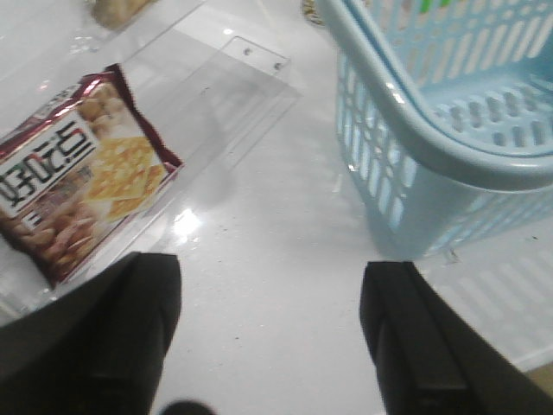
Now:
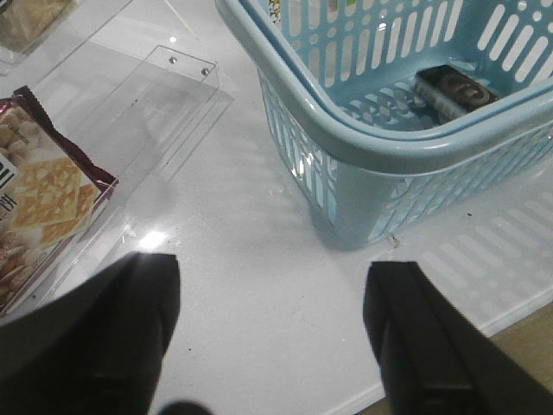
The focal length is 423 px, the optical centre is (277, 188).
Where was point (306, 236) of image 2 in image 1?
[362, 241]
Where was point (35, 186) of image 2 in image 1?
[112, 161]
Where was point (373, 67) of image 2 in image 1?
[450, 76]
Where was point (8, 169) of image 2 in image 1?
[90, 142]
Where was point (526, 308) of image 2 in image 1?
out of view
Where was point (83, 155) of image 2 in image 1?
[155, 136]
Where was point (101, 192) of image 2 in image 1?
[168, 174]
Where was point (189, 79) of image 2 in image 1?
[261, 72]
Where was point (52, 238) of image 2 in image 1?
[118, 213]
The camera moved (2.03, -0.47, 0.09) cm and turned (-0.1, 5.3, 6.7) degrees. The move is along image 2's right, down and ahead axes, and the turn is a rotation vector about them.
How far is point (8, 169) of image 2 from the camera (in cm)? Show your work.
In image 1: (90, 142)
Lens distortion: small
Without the rotation = (90, 142) rotated by (0.1, -5.3, -6.7) degrees = (37, 165)
Disparity in x = 37 - 8 = 29 px
Pixels from centre = 37 - 277 = -240 px
Depth = (focal length * move right - pixels from centre * move ahead) / disparity = (423 * 2.03 - (-240) * 0.09) / 29 = (858.69 - (-21.6)) / 29 = 880.29 / 29 = 30.4 cm
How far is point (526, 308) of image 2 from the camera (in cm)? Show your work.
In image 1: out of view, so can't triangulate
Estimated depth ≈ 34.6 cm
